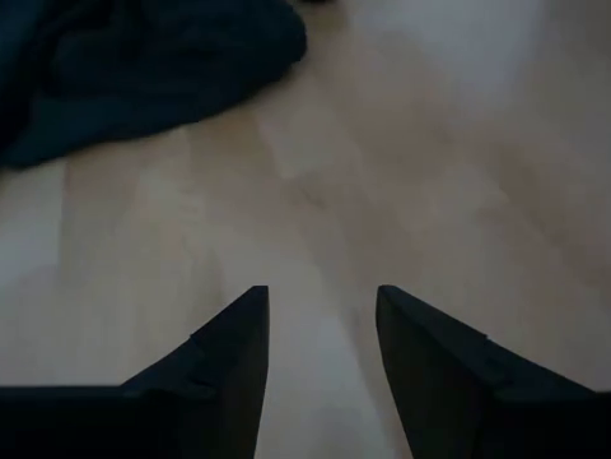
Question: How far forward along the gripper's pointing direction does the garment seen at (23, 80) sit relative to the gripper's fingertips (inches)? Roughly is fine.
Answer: About 8 inches, forward only.

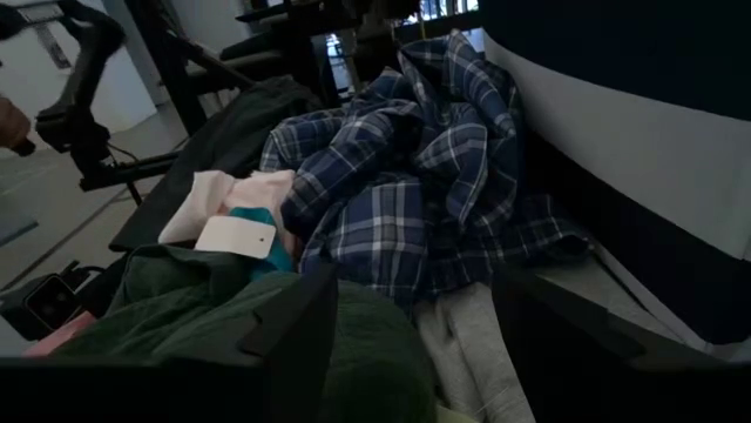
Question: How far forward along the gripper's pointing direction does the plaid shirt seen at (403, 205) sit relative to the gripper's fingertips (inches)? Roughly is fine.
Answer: About 6 inches, forward only.

